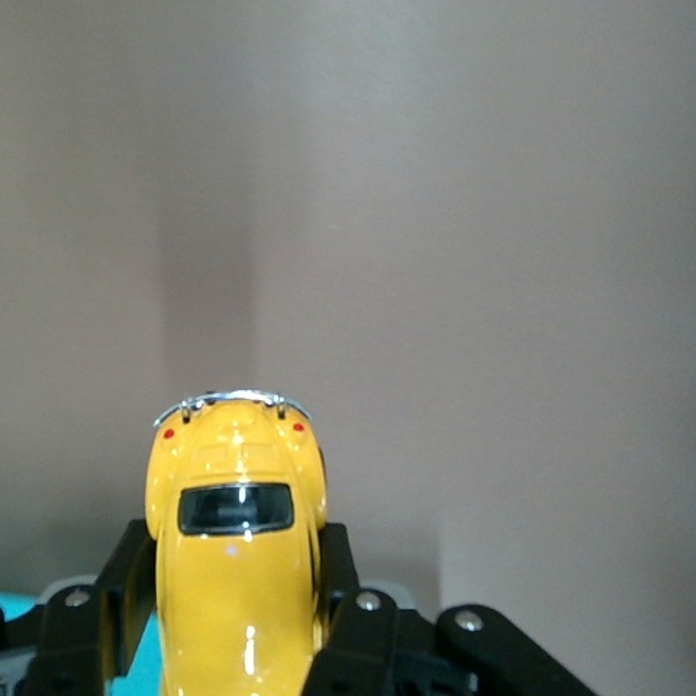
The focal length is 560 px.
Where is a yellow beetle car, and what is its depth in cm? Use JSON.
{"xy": [237, 474], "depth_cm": 13.4}
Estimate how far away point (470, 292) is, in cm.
30.6
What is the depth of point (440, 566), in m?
0.326
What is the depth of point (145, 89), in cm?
29.6
